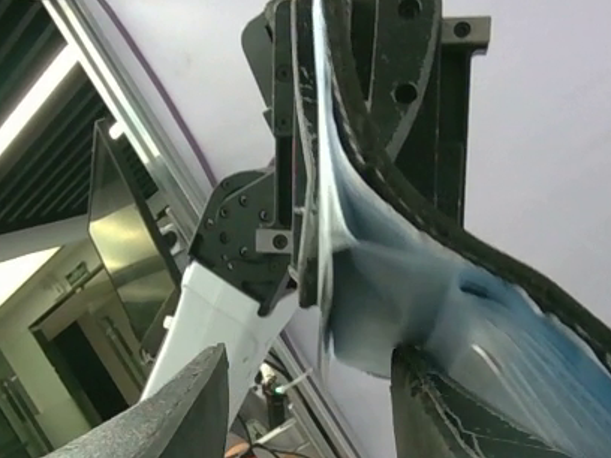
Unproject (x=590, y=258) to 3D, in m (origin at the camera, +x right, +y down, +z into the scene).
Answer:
(0.259, 0.027, 0.582)

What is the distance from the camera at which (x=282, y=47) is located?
0.244m

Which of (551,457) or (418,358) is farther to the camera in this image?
(418,358)

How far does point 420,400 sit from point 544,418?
0.071 feet

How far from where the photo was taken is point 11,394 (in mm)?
4381

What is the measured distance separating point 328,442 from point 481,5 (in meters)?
0.489

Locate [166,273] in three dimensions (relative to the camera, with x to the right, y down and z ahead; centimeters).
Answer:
(-13.2, 4.3, 61.8)

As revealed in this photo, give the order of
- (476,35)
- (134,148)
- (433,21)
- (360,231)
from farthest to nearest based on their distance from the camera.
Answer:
(134,148), (476,35), (433,21), (360,231)

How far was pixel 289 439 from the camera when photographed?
0.763 m

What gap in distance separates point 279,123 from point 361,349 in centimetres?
13.0

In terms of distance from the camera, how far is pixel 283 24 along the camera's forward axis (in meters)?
0.243

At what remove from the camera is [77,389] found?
4.473 m

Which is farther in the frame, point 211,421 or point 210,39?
point 210,39

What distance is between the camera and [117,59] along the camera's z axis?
2.557ft

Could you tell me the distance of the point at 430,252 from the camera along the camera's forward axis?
11.9 centimetres

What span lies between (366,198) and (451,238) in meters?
0.019

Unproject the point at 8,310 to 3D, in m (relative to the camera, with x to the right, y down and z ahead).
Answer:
(-2.052, 0.569, 4.462)

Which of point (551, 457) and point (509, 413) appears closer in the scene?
point (551, 457)

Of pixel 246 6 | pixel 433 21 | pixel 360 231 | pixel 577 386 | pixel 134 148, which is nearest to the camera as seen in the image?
pixel 577 386

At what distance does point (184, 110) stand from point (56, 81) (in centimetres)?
272.8

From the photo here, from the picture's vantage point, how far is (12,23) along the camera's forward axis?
8.873 ft

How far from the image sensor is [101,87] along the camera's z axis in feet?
2.545

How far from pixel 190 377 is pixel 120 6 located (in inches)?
29.21
